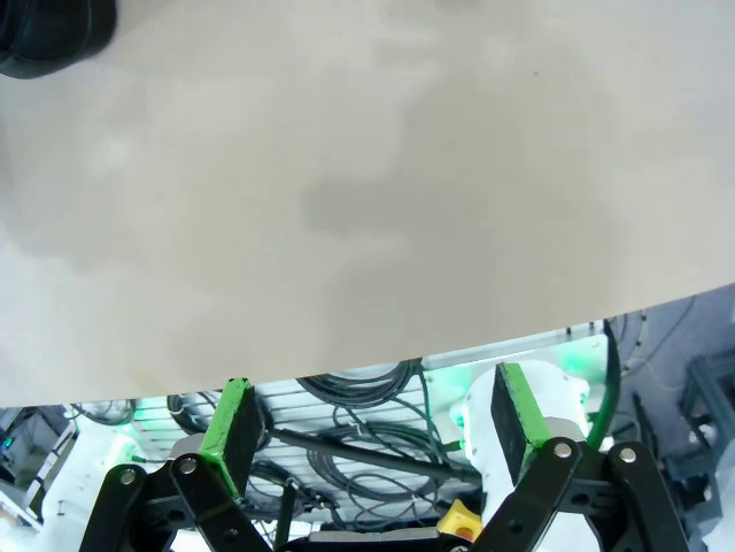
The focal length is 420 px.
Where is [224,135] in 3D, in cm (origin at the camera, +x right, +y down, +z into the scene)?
(-9.2, -9.7, 24.3)

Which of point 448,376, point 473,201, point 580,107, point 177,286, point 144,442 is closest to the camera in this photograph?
point 580,107

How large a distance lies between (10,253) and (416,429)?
58.2 centimetres

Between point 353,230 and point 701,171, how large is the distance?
24.4 centimetres

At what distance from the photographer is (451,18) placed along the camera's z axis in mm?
190

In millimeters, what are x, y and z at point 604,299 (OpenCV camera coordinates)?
(171, 9, 270)

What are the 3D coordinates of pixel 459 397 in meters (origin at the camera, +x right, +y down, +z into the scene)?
(0.120, 0.145, 0.528)

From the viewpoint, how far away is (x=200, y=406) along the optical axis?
2.092ft

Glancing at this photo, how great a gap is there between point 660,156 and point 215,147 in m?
0.288

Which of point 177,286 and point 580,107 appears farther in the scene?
point 177,286

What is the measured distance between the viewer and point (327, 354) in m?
0.332

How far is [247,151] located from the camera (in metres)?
0.248

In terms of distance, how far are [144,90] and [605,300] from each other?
1.166ft

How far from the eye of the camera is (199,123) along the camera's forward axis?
9.45 inches

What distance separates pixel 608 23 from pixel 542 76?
0.055 meters

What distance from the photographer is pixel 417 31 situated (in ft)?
0.646

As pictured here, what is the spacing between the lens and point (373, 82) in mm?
216

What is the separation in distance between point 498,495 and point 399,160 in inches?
13.31

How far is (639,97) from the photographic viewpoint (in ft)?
0.634

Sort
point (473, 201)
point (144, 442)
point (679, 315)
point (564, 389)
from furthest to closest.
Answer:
point (679, 315)
point (144, 442)
point (564, 389)
point (473, 201)

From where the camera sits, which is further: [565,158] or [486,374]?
[486,374]

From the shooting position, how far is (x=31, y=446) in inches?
80.19

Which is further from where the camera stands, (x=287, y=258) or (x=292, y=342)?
(x=292, y=342)
